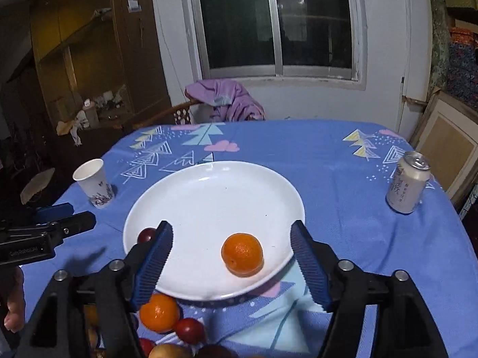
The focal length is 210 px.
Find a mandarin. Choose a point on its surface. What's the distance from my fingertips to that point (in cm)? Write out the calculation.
Where the fingertips would meet: pixel (234, 227), depth: about 12.9 cm
Mandarin: pixel (242, 254), depth: about 20.5 cm
Ahead = object depth - fingertip depth = 20.5 - 12.9 = 7.6 cm
Right of the fingertips: about 0.9 cm
Down from the fingertips: about 5.1 cm
Total distance = sqrt(ahead^2 + right^2 + down^2) = sqrt(7.6^2 + 0.9^2 + 5.1^2) = 9.2 cm
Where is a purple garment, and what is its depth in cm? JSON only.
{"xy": [224, 102], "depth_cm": 106.7}
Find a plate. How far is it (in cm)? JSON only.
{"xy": [214, 190], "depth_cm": 36.2}
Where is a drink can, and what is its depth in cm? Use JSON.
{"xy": [406, 186], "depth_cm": 23.3}
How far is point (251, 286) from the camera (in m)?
0.182
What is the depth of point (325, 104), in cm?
122.2
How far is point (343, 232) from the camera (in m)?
0.260
